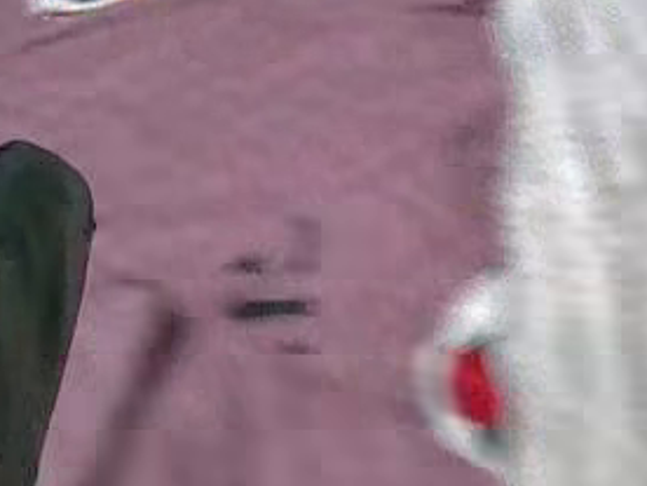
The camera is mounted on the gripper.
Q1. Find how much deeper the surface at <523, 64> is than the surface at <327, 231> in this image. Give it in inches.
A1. Around 5.4 inches

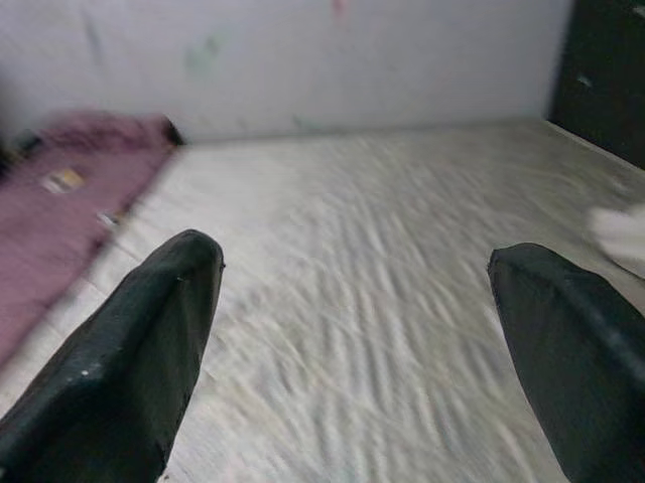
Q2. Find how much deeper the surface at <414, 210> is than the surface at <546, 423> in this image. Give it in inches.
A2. Around 32.9 inches

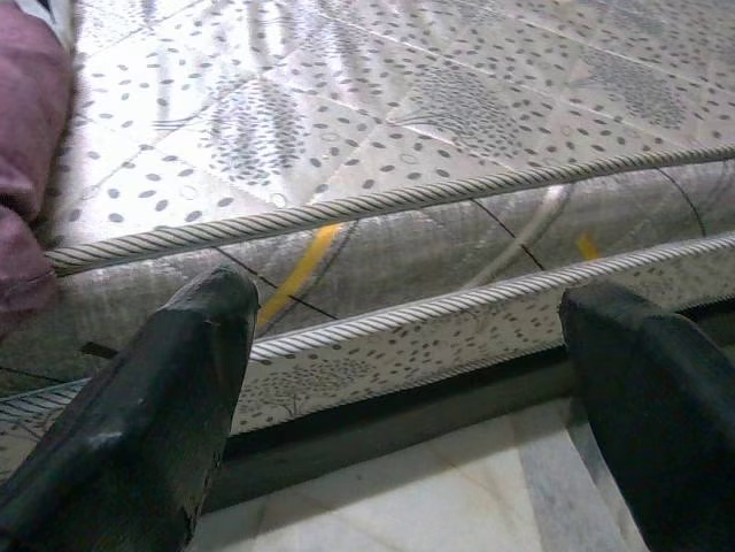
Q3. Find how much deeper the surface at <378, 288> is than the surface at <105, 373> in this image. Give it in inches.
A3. Around 8.6 inches

